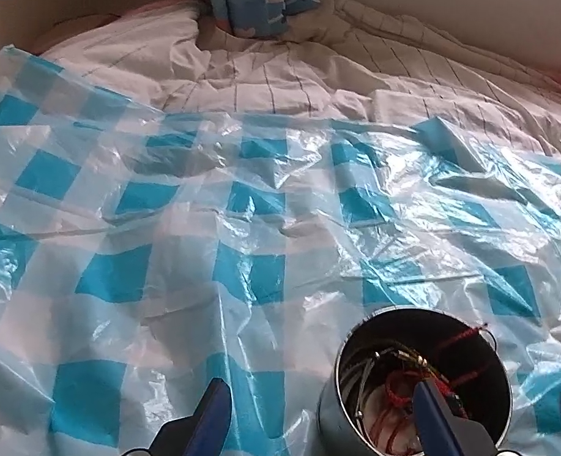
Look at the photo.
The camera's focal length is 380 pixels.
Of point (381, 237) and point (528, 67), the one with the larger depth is point (528, 67).
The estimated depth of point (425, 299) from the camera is 26.1 cm.
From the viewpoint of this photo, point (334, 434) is 15.8 cm away.
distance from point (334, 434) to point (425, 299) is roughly 14.0 cm
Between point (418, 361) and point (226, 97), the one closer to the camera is point (418, 361).
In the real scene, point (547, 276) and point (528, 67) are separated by 93.9 cm, point to point.
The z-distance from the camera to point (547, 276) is 28.6 cm.
